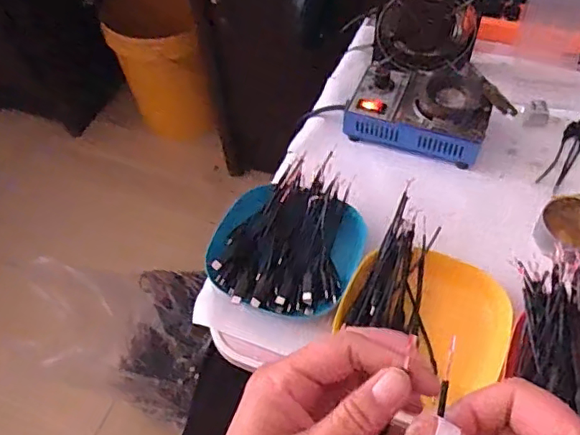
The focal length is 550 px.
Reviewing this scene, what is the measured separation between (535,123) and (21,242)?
1233 millimetres

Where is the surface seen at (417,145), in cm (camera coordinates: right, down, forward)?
(13.9, -7.8, 60.0)

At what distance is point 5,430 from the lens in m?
1.519

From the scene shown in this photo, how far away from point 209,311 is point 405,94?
321mm

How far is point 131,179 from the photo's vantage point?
57.56 inches

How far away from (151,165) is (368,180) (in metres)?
1.022

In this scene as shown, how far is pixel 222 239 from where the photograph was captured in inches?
20.71

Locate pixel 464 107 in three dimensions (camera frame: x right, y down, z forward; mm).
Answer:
(185, -116, 586)

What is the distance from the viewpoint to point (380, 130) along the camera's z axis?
610 mm

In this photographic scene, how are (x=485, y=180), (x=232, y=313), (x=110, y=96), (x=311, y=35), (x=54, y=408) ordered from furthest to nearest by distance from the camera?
(x=54, y=408) > (x=110, y=96) > (x=311, y=35) > (x=485, y=180) > (x=232, y=313)

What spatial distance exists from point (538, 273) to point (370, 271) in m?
0.141

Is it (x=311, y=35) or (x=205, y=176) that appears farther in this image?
(x=205, y=176)

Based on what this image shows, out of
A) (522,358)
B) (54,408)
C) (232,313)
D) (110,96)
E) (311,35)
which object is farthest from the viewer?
(54,408)

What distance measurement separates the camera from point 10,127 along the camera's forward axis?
1.305 metres

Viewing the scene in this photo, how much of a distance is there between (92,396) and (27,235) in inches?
21.59

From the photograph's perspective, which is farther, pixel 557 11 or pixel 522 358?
pixel 557 11

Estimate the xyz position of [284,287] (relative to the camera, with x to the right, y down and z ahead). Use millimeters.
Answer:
(-5, 64, 498)

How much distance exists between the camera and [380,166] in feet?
1.948

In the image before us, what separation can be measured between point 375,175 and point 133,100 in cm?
97.6

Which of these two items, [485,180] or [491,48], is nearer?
[485,180]

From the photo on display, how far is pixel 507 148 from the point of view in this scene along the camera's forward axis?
0.615 metres

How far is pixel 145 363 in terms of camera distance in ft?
2.880

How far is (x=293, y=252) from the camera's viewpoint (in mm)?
518
